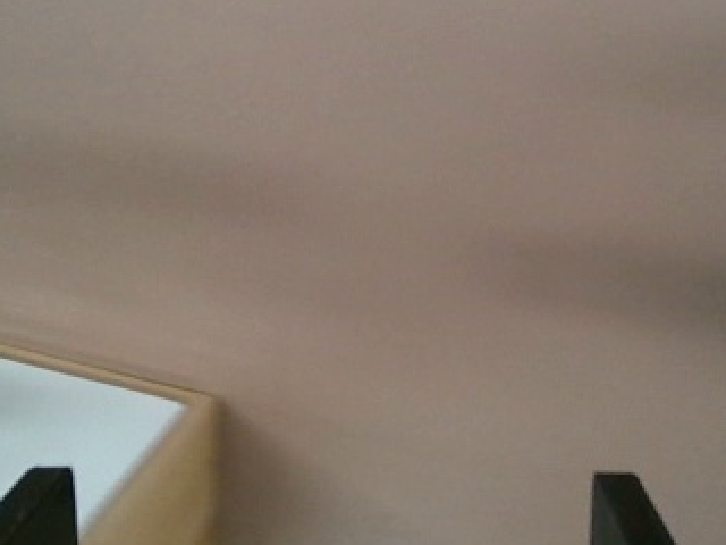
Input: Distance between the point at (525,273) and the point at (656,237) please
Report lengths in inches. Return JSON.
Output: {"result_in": 2.3}
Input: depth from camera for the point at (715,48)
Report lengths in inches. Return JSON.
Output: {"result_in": 12.9}
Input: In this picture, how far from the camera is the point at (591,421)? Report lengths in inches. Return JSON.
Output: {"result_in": 16.1}
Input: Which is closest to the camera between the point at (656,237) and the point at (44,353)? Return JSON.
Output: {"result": "point at (656,237)"}
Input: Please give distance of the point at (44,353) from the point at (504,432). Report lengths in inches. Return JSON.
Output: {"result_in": 9.6}
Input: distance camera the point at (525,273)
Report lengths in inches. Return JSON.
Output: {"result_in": 15.3}
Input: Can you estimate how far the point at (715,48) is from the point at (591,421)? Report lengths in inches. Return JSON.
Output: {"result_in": 7.0}
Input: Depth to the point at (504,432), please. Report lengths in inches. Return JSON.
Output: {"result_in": 16.7}
